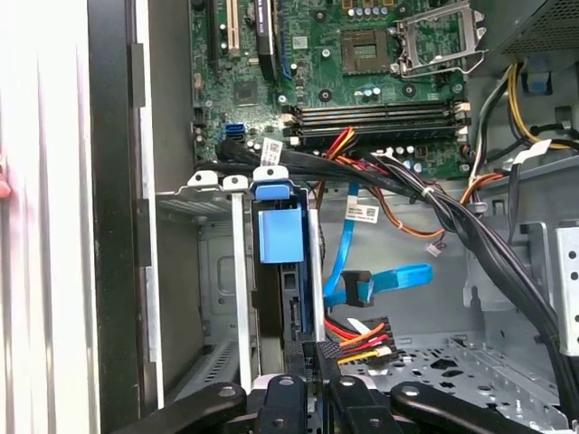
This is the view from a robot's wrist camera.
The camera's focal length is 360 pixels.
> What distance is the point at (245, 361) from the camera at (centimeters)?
I'd say 17.7 centimeters.
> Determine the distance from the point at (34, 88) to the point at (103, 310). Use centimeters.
Around 30.5 centimeters.
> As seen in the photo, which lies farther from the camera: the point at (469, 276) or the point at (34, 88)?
The point at (34, 88), by depth.
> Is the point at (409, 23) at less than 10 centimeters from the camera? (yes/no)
no
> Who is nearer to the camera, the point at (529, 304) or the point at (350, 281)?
Looks like the point at (529, 304).
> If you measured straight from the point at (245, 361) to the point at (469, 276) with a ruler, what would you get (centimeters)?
Roughly 18.5 centimeters in a straight line.
